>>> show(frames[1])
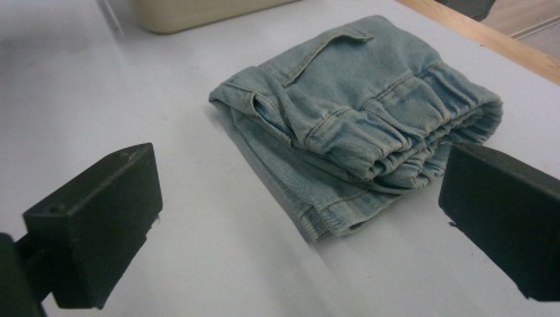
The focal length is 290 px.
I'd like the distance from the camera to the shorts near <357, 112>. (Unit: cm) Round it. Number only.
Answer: 19
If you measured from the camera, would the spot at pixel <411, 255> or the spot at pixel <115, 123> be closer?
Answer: spot at pixel <411, 255>
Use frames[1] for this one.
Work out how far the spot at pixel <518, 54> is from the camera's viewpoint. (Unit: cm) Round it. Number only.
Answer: 38
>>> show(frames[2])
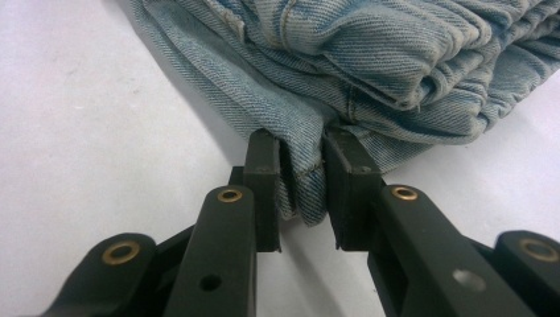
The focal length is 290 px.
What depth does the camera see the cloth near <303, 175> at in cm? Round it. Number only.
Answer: 8
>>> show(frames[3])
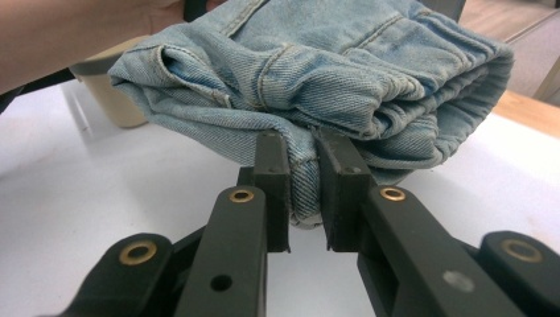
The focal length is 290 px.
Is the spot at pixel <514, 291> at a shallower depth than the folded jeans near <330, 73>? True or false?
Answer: true
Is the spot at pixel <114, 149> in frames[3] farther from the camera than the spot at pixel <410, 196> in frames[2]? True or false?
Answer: true
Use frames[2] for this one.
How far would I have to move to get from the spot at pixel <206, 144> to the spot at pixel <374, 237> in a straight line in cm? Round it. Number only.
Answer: 7
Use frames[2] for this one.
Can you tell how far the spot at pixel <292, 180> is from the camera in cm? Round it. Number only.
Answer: 8
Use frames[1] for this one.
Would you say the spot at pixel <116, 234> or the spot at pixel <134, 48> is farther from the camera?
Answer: spot at pixel <134, 48>
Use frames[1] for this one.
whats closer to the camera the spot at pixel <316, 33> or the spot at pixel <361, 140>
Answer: spot at pixel <361, 140>
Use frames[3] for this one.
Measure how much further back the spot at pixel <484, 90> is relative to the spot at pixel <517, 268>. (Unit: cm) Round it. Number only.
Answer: 9
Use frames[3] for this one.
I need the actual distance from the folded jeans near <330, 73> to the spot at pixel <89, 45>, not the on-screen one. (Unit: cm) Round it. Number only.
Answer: 21
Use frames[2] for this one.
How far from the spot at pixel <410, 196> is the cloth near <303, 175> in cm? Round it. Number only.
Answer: 3
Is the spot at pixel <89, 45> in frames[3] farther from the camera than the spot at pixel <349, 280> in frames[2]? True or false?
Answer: true
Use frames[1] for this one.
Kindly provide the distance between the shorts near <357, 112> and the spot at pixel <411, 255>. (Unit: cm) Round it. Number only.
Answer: 10
